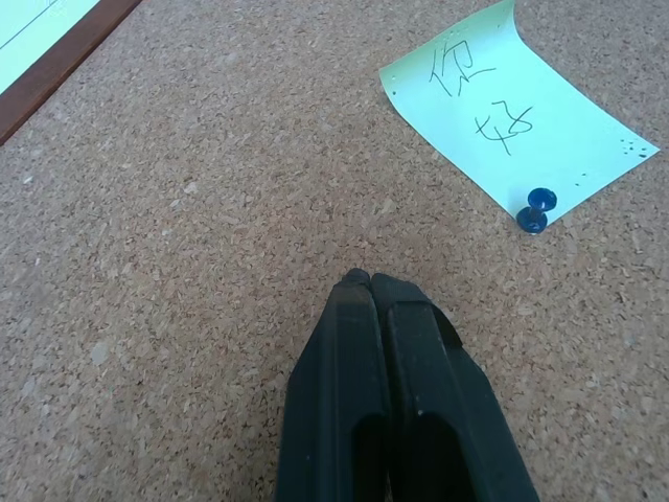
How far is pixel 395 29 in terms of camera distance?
16.5 cm

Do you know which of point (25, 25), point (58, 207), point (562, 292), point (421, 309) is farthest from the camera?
point (25, 25)

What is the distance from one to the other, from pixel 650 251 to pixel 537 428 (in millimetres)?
59

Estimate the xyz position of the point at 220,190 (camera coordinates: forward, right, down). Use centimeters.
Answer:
(12.9, -3.5, -2.0)

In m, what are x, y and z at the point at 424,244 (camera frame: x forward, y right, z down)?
(0.114, 0.025, -0.003)

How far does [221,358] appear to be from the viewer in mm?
103

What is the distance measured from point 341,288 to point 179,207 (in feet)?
0.216

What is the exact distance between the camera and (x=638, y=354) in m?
0.095

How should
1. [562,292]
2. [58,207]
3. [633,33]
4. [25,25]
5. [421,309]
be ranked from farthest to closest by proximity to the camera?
[25,25] → [633,33] → [58,207] → [562,292] → [421,309]

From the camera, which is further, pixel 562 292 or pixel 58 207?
pixel 58 207

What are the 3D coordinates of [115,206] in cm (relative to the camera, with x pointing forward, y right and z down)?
(13.0, -6.9, -1.6)

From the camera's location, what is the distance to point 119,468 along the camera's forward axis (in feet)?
0.301

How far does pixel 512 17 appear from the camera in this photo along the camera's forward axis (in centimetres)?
16.2

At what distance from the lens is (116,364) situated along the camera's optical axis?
0.104m

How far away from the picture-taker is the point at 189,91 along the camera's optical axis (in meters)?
0.155

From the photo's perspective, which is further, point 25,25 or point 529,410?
point 25,25

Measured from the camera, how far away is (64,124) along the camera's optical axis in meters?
0.152

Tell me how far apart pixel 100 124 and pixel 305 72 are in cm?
7.8

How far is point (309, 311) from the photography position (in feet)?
0.350

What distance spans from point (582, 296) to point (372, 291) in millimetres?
55

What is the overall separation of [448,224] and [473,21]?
0.322ft

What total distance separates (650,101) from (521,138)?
0.156ft

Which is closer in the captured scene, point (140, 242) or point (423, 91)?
point (140, 242)
